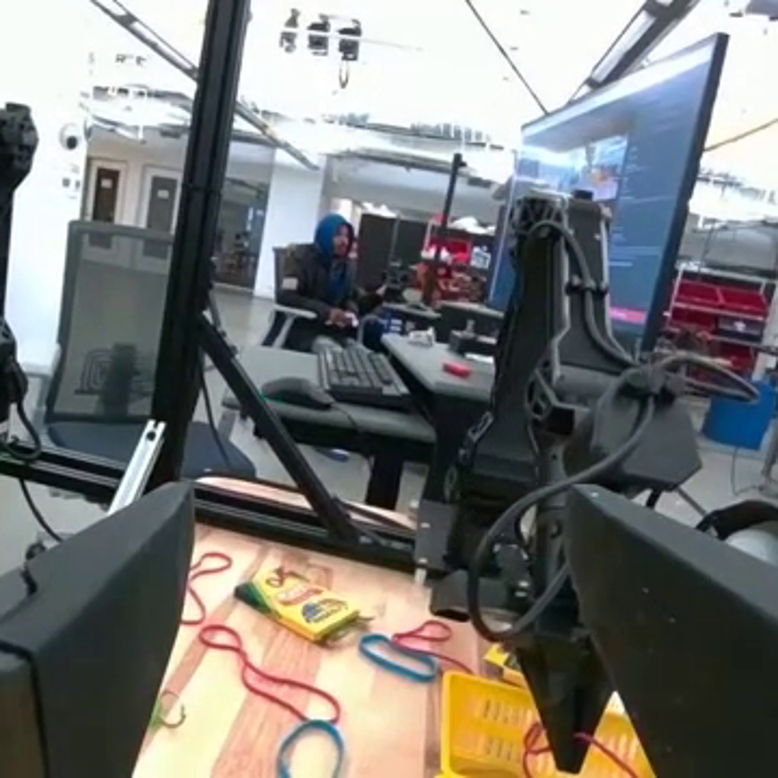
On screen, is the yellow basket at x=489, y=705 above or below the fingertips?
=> below
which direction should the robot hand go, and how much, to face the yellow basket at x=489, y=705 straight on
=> right 111 millimeters; down 320 millimeters
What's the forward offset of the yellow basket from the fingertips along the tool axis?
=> about 285 millimeters
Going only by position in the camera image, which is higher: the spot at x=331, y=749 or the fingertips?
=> the fingertips
